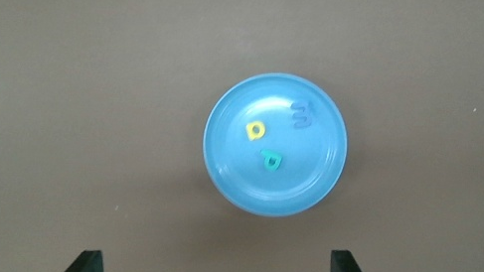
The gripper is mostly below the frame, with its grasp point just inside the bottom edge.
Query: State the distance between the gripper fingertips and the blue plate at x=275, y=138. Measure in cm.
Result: Roughly 38.9 centimetres.
